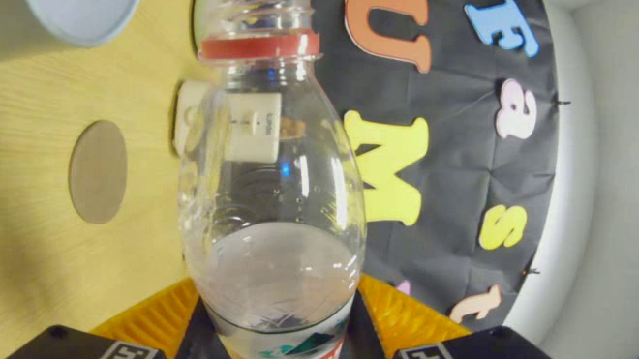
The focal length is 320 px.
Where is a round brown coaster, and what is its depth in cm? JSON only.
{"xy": [98, 171], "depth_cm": 26.7}
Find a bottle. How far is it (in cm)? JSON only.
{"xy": [273, 195], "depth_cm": 8.3}
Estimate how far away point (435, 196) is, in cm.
91.5
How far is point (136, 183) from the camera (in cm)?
34.3
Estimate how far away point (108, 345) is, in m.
0.065
